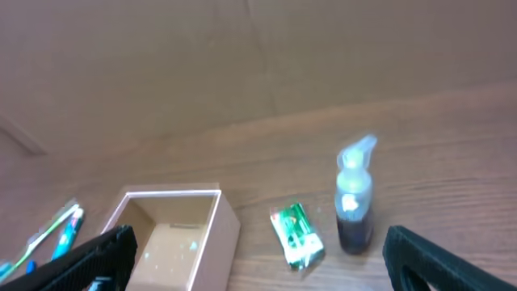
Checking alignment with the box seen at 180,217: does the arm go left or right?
Left
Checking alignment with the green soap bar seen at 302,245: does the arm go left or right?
Right
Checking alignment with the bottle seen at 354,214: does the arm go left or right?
Right
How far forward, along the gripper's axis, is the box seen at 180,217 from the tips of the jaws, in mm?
Approximately 312 millimetres
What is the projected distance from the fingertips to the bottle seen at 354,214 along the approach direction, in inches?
Approximately 7.2 inches
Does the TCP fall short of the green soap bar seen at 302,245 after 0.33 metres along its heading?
No
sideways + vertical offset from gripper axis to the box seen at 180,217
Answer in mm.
Left 142 millimetres, down 252 millimetres
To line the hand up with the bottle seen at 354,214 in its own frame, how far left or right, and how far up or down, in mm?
Right 118 millimetres, down 139 millimetres
